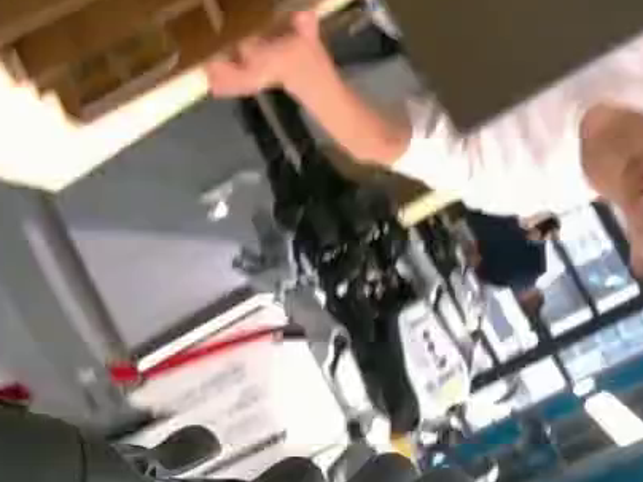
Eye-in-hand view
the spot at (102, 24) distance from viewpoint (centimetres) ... 34.4
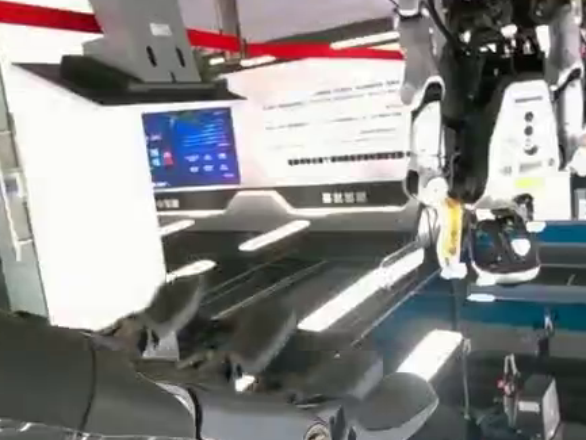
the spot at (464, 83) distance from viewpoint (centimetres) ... 177.1
